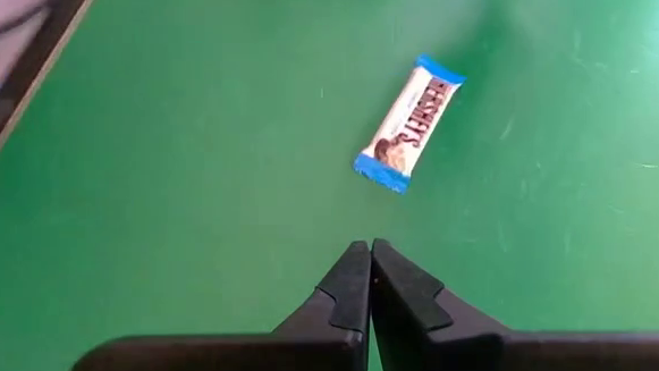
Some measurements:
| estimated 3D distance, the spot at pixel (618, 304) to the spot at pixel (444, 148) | 12.4 cm. |
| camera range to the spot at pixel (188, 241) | 20.5 cm. |
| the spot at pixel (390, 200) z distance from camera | 21.2 cm. |
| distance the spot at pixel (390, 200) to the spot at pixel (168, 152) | 13.6 cm. |
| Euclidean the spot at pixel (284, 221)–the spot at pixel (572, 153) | 17.8 cm. |
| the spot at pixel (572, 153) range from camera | 22.1 cm. |
